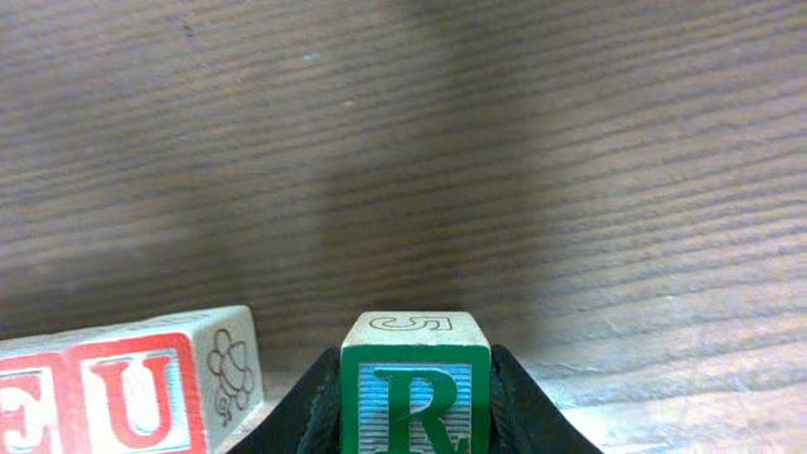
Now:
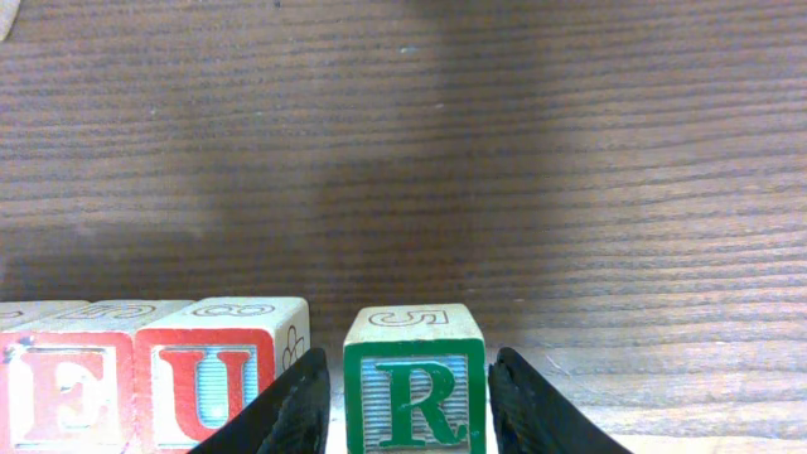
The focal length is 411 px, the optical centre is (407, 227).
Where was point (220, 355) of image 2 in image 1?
[143, 362]
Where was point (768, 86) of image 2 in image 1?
[672, 31]
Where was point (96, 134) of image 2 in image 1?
[42, 178]
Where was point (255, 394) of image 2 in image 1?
[180, 397]
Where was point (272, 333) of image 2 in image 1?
[190, 336]
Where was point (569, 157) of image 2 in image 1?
[482, 131]
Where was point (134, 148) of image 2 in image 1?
[77, 186]
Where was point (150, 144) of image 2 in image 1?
[91, 180]
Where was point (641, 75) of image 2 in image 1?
[541, 41]
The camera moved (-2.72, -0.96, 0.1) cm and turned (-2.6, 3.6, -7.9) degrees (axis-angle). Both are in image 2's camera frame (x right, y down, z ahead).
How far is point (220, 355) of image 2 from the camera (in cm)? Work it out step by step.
In image 1: (143, 362)
Lens distortion: small
Without the rotation = (143, 362) rotated by (2.6, -3.6, 7.9) degrees = (93, 307)
Disparity in x = 93 - 220 = -127 px
Pixels from centre = 93 - 407 = -314 px
Depth = (focal length · move right - pixels from centre · move ahead) / disparity = (411 · (-2.72) - (-314) · 0.1) / (-127) = (-1117.92 - (-31.4)) / (-127) = -1086.52 / (-127) = 8.6 cm
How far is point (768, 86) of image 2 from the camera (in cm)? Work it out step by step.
In image 1: (672, 31)
Lens distortion: small
Without the rotation = (672, 31) rotated by (2.6, -3.6, 7.9) degrees = (667, 52)
Disparity in x = 667 - 768 = -101 px
Pixels from centre = 667 - 407 = 260 px
Depth = (focal length · move right - pixels from centre · move ahead) / disparity = (411 · (-2.72) - 260 · 0.1) / (-101) = (-1117.92 - 26) / (-101) = -1143.92 / (-101) = 11.3 cm
